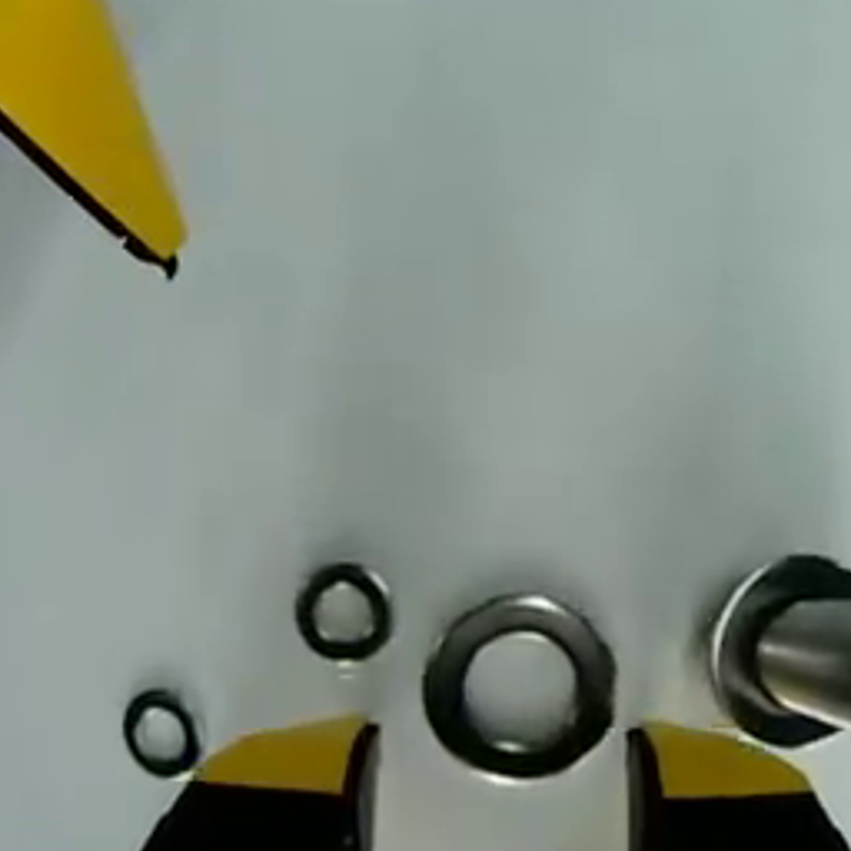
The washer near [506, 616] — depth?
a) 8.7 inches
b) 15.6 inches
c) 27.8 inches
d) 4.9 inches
d
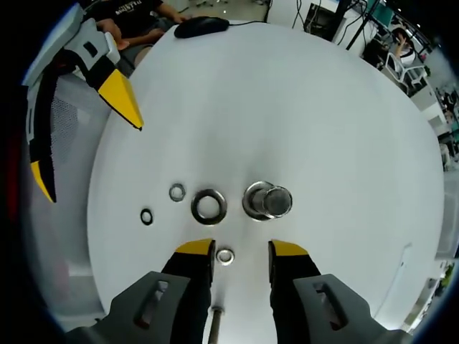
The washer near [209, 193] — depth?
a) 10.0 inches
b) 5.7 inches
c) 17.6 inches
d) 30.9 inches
b
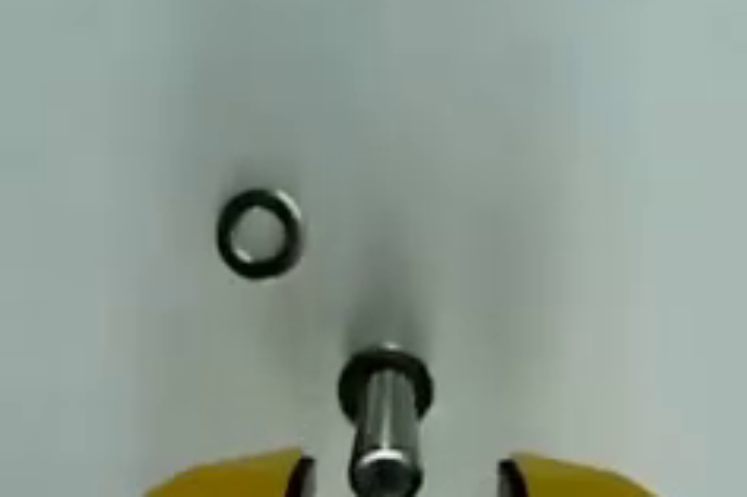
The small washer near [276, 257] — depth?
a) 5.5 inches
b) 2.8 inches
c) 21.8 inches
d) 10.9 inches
a
